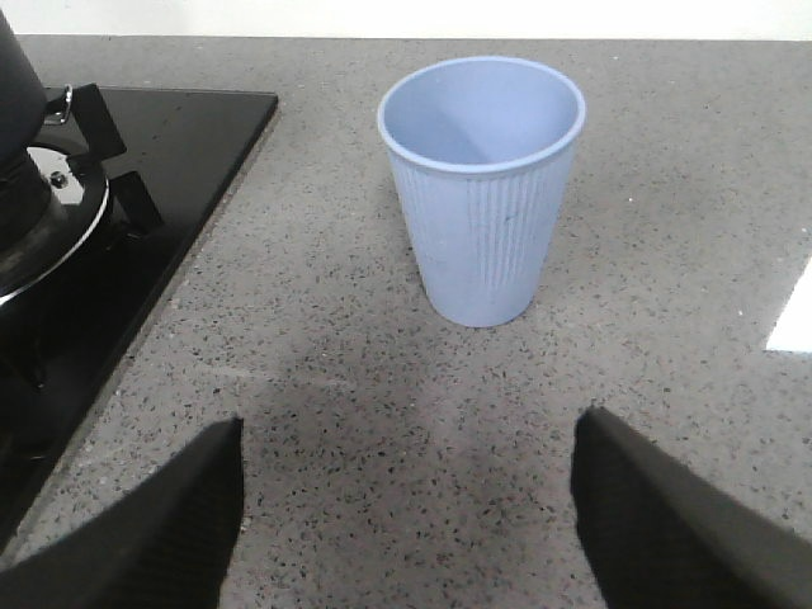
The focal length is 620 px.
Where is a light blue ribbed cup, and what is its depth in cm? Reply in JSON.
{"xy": [480, 132], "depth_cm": 29.2}
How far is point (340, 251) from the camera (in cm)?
35.7
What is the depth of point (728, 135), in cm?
40.2
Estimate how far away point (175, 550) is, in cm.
8.3
